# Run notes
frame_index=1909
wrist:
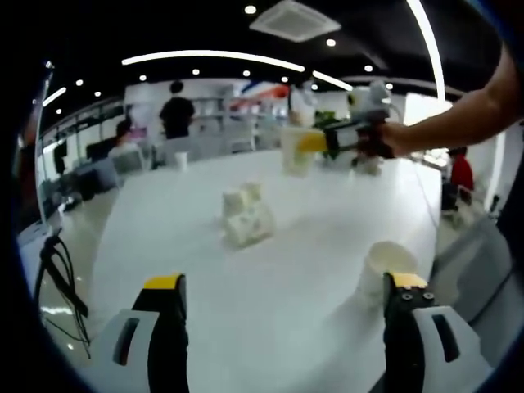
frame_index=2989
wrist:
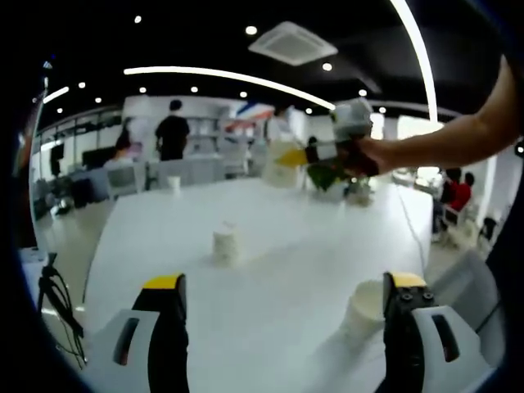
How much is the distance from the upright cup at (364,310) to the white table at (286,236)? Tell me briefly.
Somewhere around 0.371 m.
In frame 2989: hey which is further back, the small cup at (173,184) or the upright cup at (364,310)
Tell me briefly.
The small cup lies farther out.
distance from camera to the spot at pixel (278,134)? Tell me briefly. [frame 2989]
Around 1.750 m.
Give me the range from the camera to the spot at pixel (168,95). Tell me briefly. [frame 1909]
Maybe 3.329 m.
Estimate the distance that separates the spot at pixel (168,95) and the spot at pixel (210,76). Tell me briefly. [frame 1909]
It's about 1.358 m.
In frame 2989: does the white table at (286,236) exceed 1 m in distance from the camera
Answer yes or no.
no
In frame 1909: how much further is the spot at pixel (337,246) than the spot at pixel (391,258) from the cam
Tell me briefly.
by 0.146 m
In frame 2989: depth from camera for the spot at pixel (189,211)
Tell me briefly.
I'd say 0.627 m.
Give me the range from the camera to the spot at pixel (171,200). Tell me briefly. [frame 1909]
Approximately 0.501 m.
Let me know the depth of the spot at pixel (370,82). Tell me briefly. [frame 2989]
It's roughly 2.982 m from the lens.
